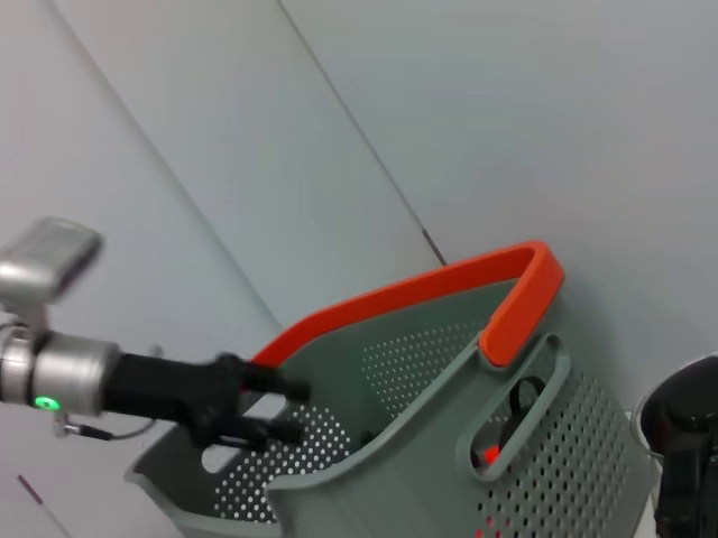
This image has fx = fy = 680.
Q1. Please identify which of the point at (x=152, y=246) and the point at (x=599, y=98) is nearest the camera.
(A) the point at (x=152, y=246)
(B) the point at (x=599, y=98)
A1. (B) the point at (x=599, y=98)

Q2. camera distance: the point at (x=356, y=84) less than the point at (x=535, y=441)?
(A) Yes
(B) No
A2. (B) No

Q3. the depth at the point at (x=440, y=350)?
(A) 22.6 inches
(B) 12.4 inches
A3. (A) 22.6 inches

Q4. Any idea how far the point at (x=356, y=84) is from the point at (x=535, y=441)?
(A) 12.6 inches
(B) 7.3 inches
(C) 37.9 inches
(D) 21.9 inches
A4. (A) 12.6 inches

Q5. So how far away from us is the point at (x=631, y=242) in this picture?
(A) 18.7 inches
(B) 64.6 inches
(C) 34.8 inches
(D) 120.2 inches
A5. (A) 18.7 inches

